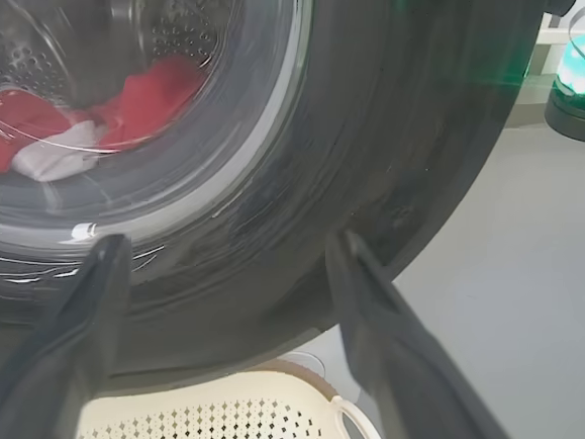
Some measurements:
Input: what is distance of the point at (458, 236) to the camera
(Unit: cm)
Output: It's roughly 92.2 centimeters from the lens.
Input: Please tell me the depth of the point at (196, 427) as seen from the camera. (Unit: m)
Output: Its depth is about 0.502 meters.
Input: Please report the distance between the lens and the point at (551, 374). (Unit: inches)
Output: I'd say 27.7 inches.
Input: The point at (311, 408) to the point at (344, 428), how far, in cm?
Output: Somewhere around 4.3 centimeters.
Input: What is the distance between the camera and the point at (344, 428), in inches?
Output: About 17.8 inches.
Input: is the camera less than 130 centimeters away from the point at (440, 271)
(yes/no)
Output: yes
